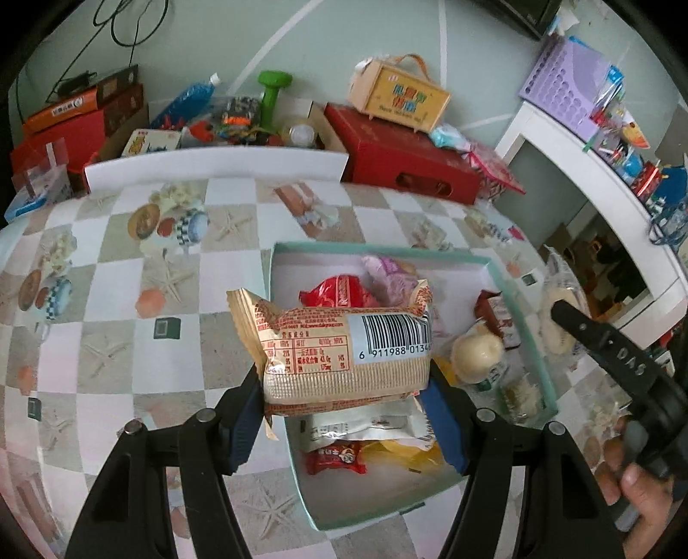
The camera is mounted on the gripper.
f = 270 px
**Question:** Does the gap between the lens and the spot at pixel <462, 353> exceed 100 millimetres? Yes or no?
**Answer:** Yes

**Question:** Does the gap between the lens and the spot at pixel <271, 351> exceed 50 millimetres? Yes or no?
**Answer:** Yes

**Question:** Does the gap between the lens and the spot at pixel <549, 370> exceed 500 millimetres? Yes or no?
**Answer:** No

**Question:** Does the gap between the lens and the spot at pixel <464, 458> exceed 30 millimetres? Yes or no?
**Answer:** Yes

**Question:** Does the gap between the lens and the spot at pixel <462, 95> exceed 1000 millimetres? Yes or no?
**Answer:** No

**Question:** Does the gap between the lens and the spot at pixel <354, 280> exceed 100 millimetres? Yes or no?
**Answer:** Yes

